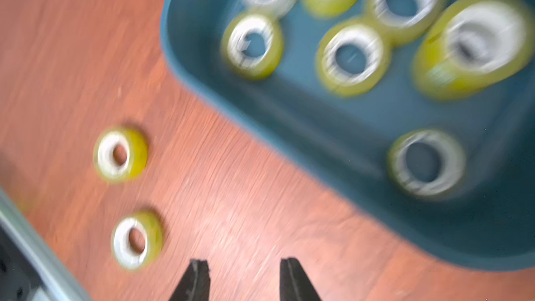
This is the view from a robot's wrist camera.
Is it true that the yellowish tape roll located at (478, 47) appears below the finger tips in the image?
no
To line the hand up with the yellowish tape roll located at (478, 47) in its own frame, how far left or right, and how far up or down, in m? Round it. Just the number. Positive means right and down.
[0.14, -0.05]
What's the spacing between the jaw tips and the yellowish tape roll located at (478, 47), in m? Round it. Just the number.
0.18
